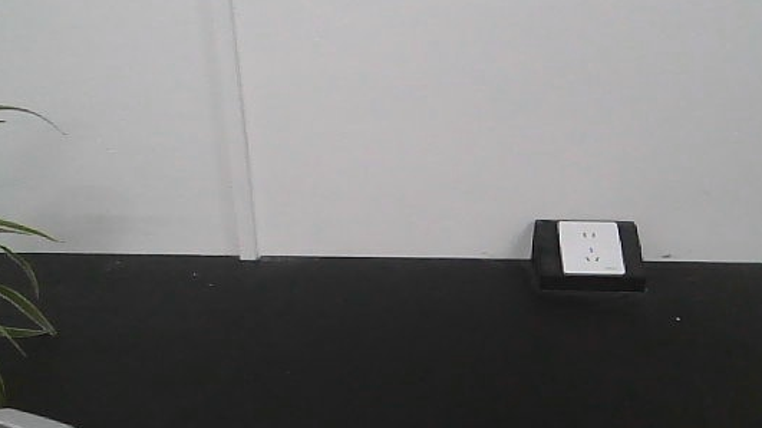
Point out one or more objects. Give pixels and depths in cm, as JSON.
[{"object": "white socket black base", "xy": [600, 256], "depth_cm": 99.6}]
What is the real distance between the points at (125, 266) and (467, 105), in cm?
57.2
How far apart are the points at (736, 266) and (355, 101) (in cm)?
62.1
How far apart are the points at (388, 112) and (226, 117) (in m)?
0.228
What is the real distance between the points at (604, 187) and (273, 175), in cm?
48.6
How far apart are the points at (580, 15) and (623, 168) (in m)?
0.228
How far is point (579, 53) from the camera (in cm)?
94.8
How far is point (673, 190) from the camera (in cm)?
103.8
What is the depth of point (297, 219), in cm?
106.7
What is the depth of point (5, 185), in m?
1.060
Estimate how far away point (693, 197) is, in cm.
104.2
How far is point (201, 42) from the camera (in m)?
0.962
